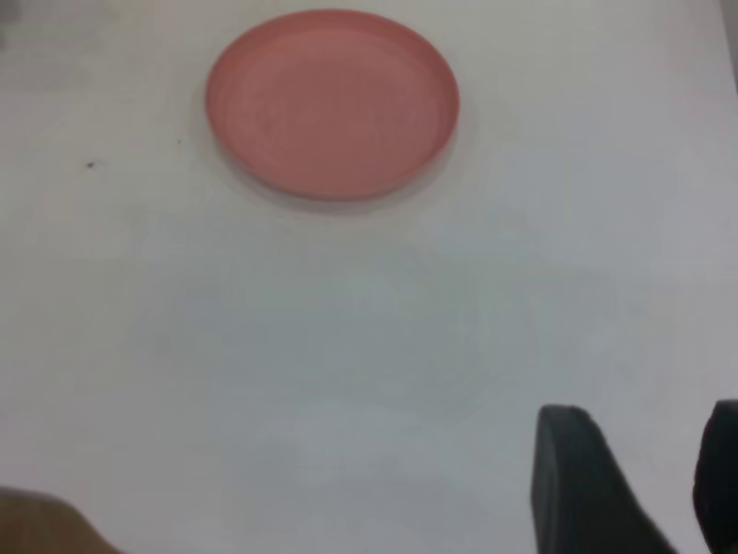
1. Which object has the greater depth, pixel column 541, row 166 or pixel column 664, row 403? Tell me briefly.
Farther: pixel column 541, row 166
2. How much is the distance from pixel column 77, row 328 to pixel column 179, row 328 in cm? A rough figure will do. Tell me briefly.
Roughly 7 cm.
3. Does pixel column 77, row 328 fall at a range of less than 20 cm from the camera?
No.
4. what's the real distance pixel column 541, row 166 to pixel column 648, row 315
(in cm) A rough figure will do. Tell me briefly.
My estimate is 14 cm.
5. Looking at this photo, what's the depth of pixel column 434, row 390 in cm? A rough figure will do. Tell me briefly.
46 cm or so.
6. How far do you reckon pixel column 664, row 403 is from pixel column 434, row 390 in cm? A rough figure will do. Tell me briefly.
It's about 15 cm.
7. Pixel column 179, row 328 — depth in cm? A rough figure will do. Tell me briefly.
About 47 cm.
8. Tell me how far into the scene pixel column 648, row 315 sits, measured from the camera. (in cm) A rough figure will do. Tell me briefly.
49 cm from the camera.
